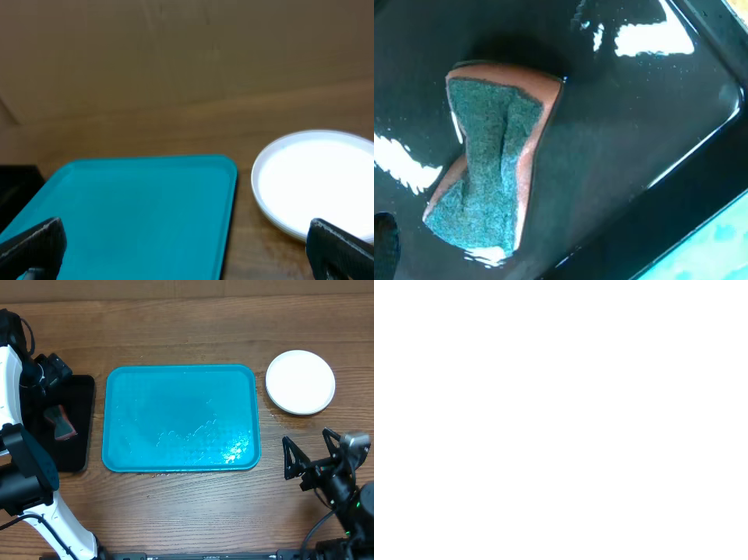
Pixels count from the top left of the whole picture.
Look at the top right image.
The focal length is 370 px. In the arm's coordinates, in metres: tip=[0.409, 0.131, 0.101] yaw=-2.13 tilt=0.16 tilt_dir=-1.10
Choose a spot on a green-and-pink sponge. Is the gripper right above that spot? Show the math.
Green-and-pink sponge: at (491, 165)
Spot straight below the gripper: (558, 107)
Error right in the picture ≈ -0.032 m
Error up in the picture ≈ -0.019 m
Picture right, in the arm's axes = (cos(yaw), sin(yaw)) = (cos(-2.13), sin(-2.13)) = (-0.531, -0.848)
Picture up, in the arm's axes = (-sin(yaw), cos(yaw)) = (0.848, -0.531)
Move = error right × picture right + error up × picture up = -0.032 × (-0.531, -0.848) + (-0.019) × (0.848, -0.531) = (0.001, 0.037) m
New position = tip + move = (0.409, 0.131) + (0.001, 0.037) = (0.410, 0.168) m
Distance to move = √(0.001² + 0.037²) = 0.037 m
Lined up (within 0.02 m)? 0.037 ≥ 0.02, so no
